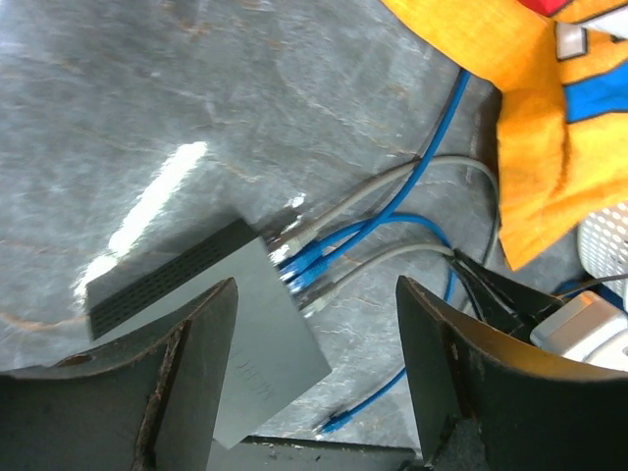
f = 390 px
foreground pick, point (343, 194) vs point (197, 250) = point (197, 250)
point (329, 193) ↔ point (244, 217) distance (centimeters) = 6.0
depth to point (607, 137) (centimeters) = 25.6
